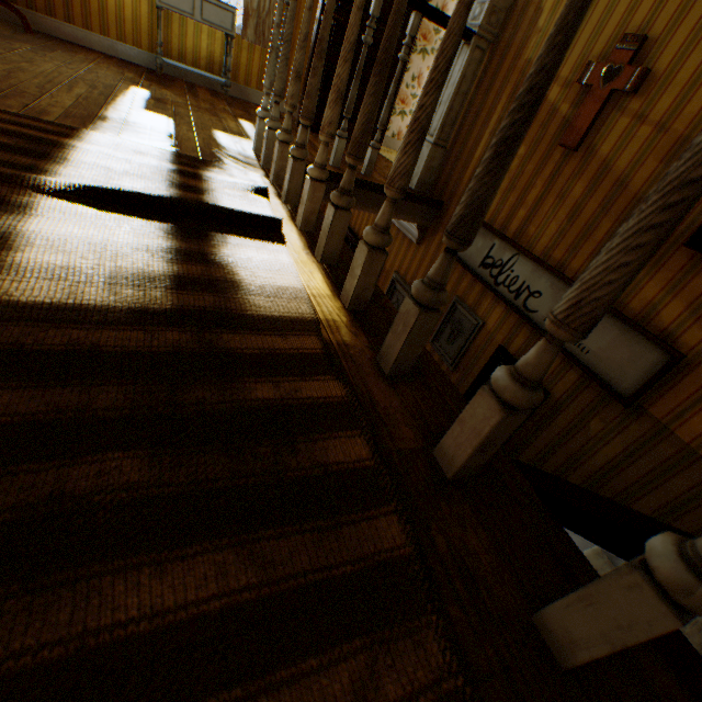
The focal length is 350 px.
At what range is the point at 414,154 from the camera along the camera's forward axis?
98 cm

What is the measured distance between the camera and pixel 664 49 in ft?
6.60

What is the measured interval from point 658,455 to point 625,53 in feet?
7.96

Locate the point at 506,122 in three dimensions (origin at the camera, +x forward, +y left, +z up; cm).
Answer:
(69, -30, 45)

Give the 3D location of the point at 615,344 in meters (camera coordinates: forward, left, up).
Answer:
(2.19, -1.65, 0.04)

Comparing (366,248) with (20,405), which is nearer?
(20,405)

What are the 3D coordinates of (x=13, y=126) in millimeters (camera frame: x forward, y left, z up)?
(1491, 1433, 953)

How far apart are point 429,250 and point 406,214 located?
475mm

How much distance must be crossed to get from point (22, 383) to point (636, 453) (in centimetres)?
280

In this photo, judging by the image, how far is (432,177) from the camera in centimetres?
357

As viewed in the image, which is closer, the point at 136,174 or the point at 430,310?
the point at 430,310

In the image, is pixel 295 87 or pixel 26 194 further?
pixel 295 87

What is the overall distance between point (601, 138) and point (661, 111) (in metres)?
0.32

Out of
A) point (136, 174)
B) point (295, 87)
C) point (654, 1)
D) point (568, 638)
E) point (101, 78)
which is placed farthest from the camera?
point (101, 78)

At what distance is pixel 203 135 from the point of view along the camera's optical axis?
2574mm

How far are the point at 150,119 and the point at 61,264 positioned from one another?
2189 mm

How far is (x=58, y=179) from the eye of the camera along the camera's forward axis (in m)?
1.19

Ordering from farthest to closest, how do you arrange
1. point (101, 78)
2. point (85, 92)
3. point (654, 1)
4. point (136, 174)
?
point (101, 78), point (85, 92), point (654, 1), point (136, 174)

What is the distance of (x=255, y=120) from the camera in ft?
12.6

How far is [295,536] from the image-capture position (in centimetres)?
57

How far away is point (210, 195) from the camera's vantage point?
5.28 feet

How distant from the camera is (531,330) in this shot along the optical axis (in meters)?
2.72

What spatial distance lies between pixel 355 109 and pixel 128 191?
13.9 feet
